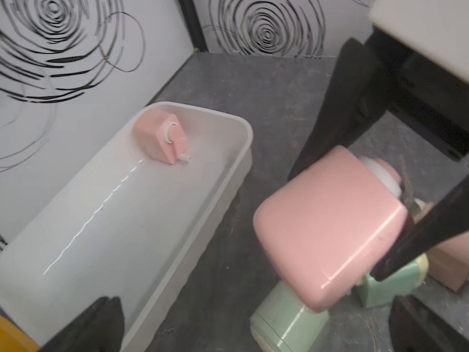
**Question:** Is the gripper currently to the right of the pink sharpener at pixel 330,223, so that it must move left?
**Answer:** No

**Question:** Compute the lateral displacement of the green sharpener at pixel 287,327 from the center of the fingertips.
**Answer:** 2.9 centimeters right

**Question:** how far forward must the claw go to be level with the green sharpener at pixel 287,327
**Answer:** 9.4 centimeters

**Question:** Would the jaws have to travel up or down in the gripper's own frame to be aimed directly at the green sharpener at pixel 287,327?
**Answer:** Down

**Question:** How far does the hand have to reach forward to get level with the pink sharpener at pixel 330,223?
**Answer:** 4.1 centimeters

